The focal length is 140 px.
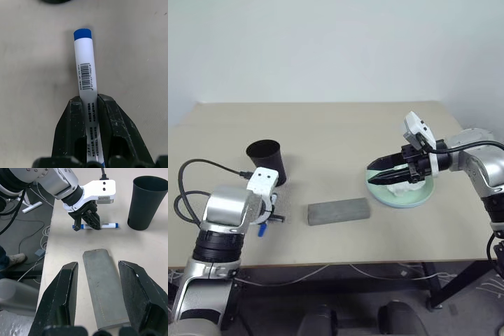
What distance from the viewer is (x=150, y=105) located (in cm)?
10.4

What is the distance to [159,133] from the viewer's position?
0.102m

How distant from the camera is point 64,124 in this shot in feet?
0.225

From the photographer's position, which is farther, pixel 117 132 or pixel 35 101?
pixel 35 101

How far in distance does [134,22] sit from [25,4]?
94 mm

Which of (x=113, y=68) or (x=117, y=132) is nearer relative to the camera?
(x=117, y=132)

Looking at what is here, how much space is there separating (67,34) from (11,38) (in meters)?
0.052

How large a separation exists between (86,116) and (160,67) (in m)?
0.065

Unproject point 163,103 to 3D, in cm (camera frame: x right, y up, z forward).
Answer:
(5.7, -1.4, 10.3)

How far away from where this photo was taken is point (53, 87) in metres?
0.112

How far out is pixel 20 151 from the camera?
111 mm

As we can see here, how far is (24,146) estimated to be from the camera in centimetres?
11.1

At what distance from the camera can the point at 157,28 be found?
4.22 inches

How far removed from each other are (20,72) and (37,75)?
0.64 inches

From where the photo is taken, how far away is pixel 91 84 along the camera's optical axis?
9.5 cm

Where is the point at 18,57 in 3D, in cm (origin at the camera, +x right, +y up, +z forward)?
(-5.8, 2.3, 11.8)

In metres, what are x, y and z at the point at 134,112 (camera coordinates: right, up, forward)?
(0.038, -0.021, 0.106)

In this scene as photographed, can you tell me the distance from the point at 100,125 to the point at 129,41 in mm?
67

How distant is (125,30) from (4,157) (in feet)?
0.479

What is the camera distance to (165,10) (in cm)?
10.7
